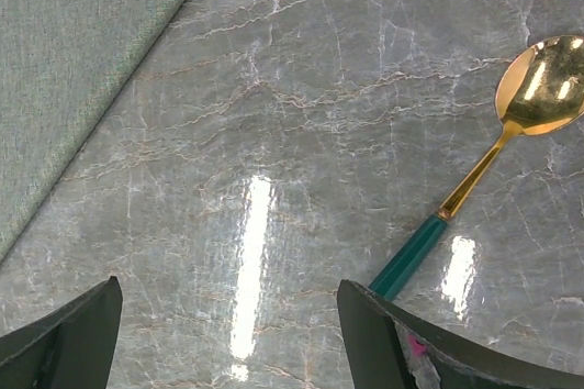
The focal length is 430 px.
The spoon is positioned to the gripper's right.
The slim teal handle is positioned to the gripper's right.
The approach depth from the fingertips to the spoon is about 94 millimetres.
